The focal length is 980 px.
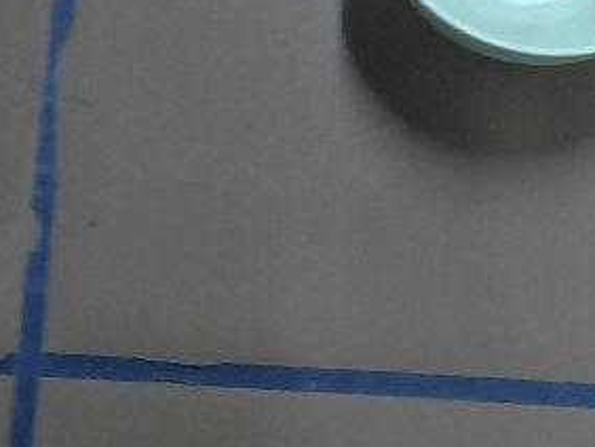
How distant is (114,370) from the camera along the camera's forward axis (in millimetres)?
388

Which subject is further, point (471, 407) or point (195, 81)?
point (195, 81)

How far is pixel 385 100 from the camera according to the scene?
40.1 centimetres

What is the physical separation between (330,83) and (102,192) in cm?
10.3

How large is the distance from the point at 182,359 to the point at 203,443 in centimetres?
3.5

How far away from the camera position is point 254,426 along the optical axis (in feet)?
1.25

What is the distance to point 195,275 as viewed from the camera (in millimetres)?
393

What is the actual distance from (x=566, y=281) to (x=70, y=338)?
200mm

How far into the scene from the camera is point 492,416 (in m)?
0.38

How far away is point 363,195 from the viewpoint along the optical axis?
1.297ft

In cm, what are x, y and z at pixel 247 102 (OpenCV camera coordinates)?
(-2.0, -4.9, 40.3)

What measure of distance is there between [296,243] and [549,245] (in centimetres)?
10.2

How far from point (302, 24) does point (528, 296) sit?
0.471 feet

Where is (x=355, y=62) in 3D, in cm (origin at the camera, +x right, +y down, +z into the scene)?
(2.4, -6.5, 40.4)

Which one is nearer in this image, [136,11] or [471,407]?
[471,407]

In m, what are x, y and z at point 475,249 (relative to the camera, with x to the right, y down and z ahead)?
(0.072, 0.011, 0.390)

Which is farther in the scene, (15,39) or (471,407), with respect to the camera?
(15,39)

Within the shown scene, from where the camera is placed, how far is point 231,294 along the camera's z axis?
391mm

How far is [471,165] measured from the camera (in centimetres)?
39.6

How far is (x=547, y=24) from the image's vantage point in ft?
1.29

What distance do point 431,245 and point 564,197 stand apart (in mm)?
57
